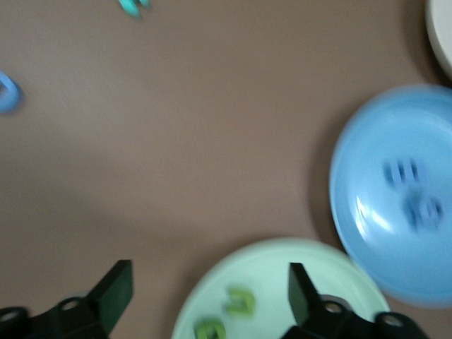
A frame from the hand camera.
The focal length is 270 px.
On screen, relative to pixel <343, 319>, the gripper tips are higher.
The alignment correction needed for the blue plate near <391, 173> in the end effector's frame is 18 centimeters to the right and 5 centimeters up.
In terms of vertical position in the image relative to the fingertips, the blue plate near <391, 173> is further up.
